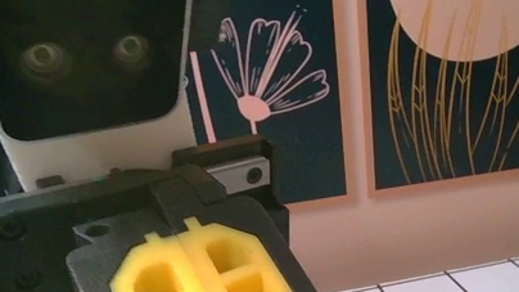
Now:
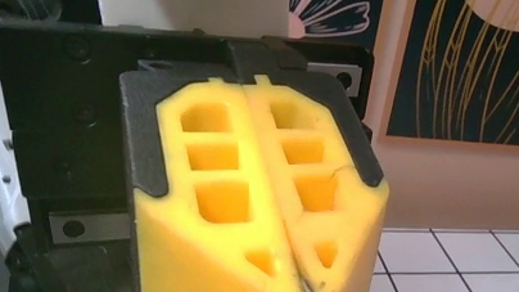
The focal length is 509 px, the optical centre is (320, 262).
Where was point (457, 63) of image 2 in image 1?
[427, 104]
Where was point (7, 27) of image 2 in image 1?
moved
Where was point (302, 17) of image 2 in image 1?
[264, 98]
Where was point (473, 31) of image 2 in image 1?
[433, 70]
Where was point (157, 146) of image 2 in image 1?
moved
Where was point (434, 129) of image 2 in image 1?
[423, 172]
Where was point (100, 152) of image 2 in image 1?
moved
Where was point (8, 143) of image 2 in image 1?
out of view
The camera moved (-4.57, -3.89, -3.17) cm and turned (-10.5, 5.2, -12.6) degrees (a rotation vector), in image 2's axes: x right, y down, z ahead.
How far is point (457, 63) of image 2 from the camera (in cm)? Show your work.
Match in image 1: (427, 104)
Lens distortion: small
With the camera's turn undone = (427, 104) rotated by (10.5, -5.2, 12.6) degrees = (430, 24)
Disparity in y = 24 - 63 = -39 px
Pixels from centre = 24 - 262 = -238 px
Depth = (focal length × move down - pixels from centre × move ahead) / disparity = (509 × (-3.89) - (-238) × (-3.17)) / (-39) = (-1980.01 - 754.46) / (-39) = -2734.47 / (-39) = 70.1 cm
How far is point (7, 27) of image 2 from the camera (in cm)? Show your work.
Match in image 1: it moved, so can't triangulate
Estimated depth ≈ 11.0 cm
